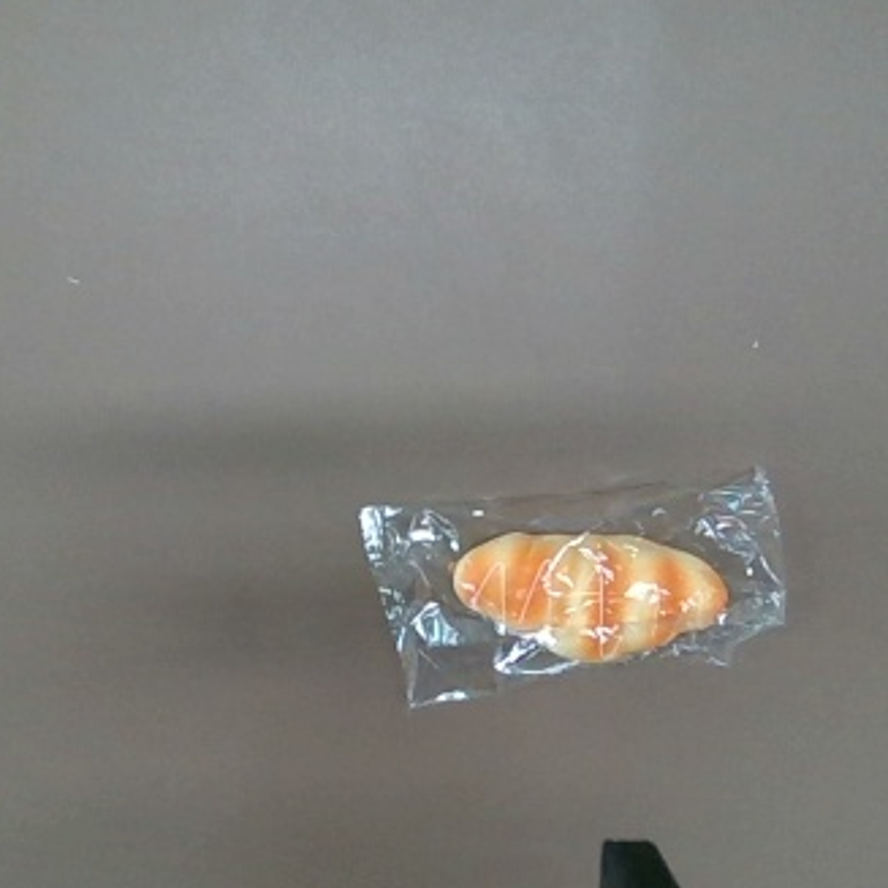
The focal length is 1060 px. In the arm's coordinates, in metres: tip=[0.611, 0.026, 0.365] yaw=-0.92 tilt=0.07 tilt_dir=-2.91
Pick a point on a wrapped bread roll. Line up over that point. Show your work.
Wrapped bread roll: pixel (585, 587)
Going straight down, the gripper lands at: (353, 398)
Offset right in the image ≈ 0.111 m
Offset up in the image ≈ -0.085 m
Image right, in the arm's axes = (cos(yaw), sin(yaw)) = (cos(-0.92), sin(-0.92)) = (0.606, -0.796)
Image up, in the arm's axes = (-sin(yaw), cos(yaw)) = (0.796, 0.606)
Move = offset right * image right + offset up * image up = 0.111 * (0.606, -0.796) + (-0.085) * (0.796, 0.606) = (0.000, -0.140) m
Goal = tip + move = (0.611, 0.026) + (0.000, -0.140) = (0.611, -0.114) m
Length of the move = sqrt(0.000^2 + (-0.140)^2) = 0.140 m
Already lined up (within 0.02 m)? 0.140 >= 0.02, so no
